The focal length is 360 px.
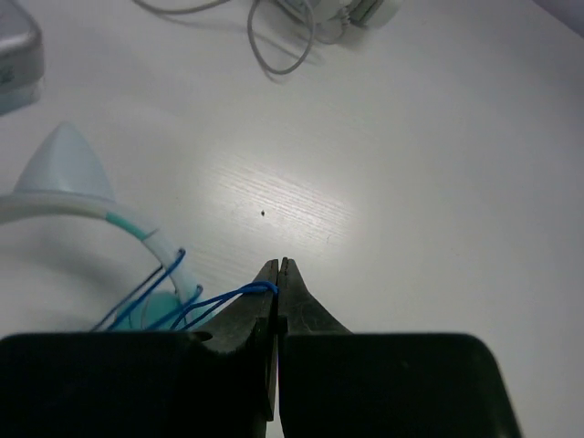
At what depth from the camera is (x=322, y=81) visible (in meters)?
0.391

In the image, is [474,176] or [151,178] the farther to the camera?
[474,176]

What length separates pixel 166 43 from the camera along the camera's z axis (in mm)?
340

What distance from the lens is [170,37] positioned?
13.46 inches

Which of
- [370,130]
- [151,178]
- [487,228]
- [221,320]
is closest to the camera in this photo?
[221,320]

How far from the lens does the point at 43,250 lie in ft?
0.931

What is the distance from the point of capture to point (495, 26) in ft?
1.624

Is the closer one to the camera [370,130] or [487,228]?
[370,130]

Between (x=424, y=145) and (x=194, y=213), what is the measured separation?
10.87 inches

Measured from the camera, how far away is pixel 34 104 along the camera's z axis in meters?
0.296

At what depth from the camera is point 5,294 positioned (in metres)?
0.271

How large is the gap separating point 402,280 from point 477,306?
0.106 meters

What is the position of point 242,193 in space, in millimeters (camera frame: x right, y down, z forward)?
(-49, -26, 344)

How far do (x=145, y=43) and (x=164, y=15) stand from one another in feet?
0.120

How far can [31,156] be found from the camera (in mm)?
290

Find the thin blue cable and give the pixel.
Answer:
(213, 299)

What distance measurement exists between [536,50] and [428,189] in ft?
0.995

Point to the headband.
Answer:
(55, 193)

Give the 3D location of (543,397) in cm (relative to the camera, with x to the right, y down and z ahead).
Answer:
(30.0, 21.2, 42.9)
